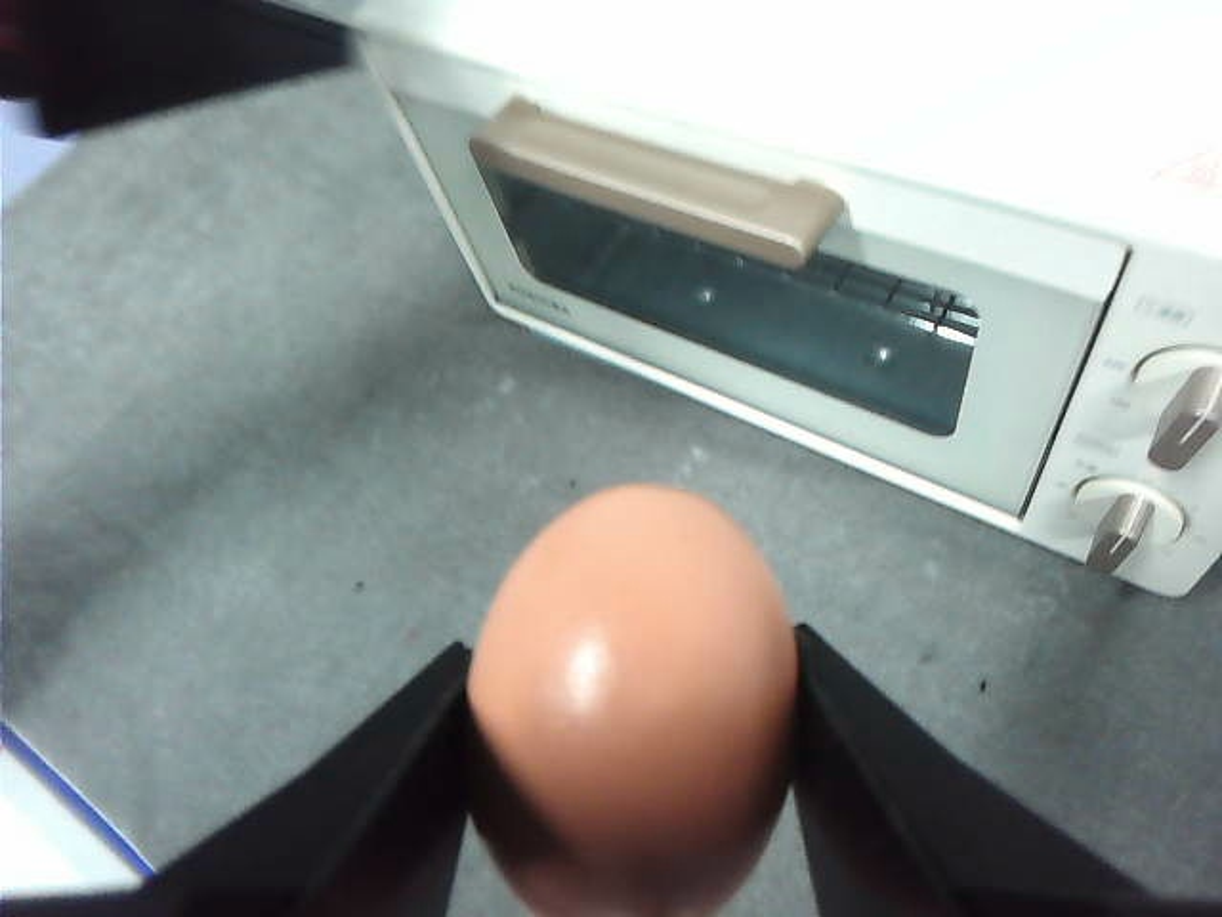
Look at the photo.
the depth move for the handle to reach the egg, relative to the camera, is closer
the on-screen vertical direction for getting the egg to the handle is up
